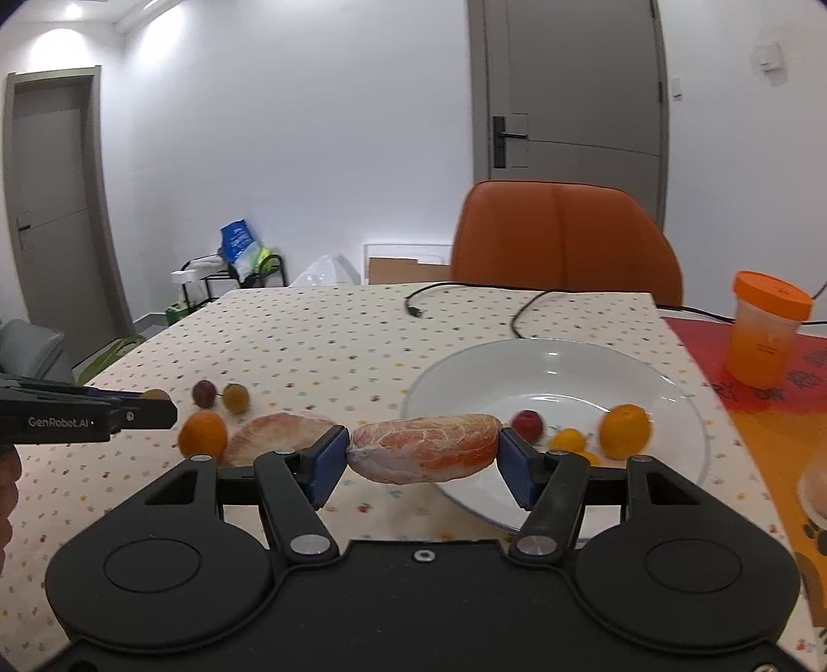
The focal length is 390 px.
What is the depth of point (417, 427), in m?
0.13
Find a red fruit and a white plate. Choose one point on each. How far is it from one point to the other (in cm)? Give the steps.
Red fruit: at (526, 423), depth ≈ 25.3 cm
White plate: at (569, 381), depth ≈ 30.6 cm
Offset in the image plane ≈ 5.6 cm
Depth offset = 30.6 − 25.3 = 5.3 cm
Distance = √(offset in the image plane² + depth offset²) = √(5.6² + 5.3²) = 7.7 cm
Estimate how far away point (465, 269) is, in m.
0.60
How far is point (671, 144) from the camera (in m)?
1.28
